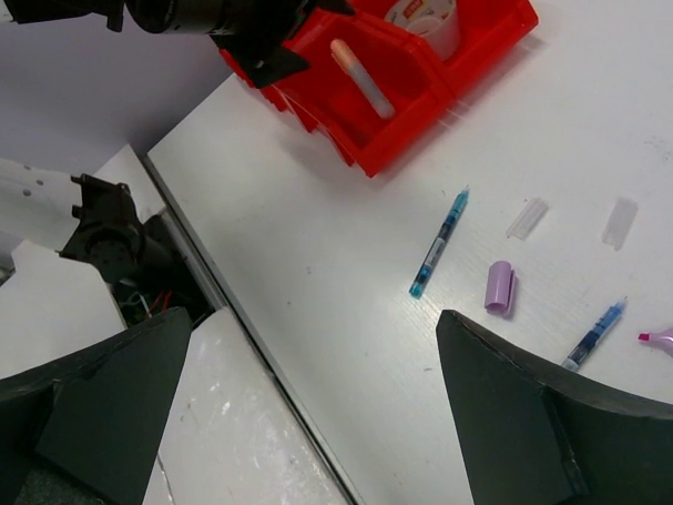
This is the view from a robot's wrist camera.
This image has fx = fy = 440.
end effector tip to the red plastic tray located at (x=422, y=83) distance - 384 mm
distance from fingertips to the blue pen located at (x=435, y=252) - 279 mm
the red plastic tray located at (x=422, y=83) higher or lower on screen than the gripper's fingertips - higher
